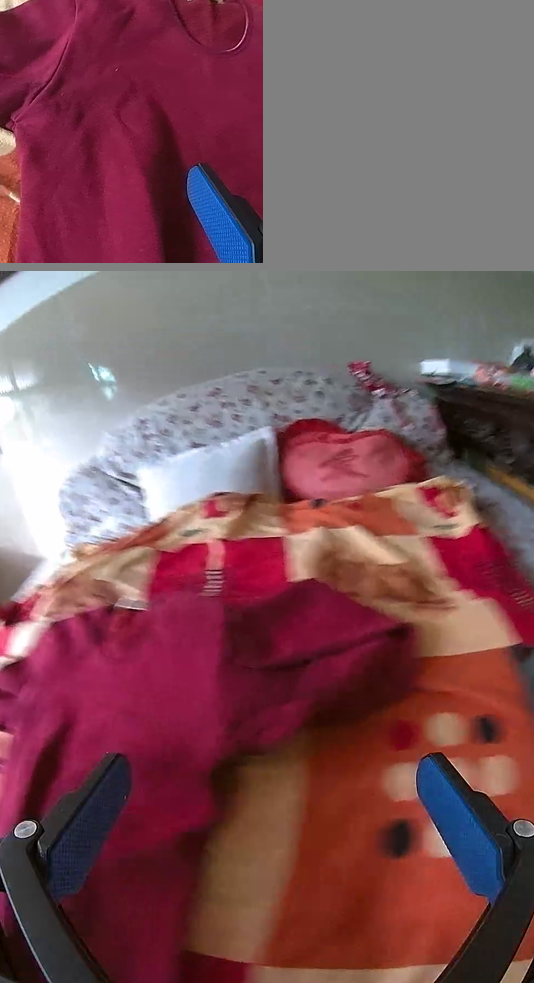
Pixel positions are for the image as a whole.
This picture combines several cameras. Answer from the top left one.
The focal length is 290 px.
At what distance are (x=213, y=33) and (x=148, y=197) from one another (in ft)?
0.651

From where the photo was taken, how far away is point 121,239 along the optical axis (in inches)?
7.36

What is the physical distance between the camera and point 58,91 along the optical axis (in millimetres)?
249

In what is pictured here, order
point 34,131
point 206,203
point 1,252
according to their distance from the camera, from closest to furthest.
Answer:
point 206,203
point 1,252
point 34,131

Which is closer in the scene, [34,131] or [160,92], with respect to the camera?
[34,131]

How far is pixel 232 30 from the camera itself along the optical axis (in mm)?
305

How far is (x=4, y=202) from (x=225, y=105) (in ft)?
0.714

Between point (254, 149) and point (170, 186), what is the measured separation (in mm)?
93

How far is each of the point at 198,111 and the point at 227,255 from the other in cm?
19.9

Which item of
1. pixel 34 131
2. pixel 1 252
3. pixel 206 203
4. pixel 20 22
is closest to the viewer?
pixel 206 203

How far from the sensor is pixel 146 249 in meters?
0.180

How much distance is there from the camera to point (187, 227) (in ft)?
0.679

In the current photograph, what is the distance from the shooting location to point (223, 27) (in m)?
0.304

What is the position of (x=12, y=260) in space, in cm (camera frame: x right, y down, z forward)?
(-8.0, 9.6, 18.2)

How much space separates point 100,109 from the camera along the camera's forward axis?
0.250 m

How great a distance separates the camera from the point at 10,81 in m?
0.237

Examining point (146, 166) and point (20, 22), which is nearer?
point (146, 166)

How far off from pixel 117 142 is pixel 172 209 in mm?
69

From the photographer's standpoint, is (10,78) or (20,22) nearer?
(10,78)

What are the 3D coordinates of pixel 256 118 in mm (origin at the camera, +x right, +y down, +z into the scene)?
(125, -9, 271)

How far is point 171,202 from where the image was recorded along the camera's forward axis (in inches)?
8.50

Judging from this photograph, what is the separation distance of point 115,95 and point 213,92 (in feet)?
0.325

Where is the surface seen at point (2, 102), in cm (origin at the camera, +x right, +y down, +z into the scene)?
(-10.8, -2.3, 22.9)
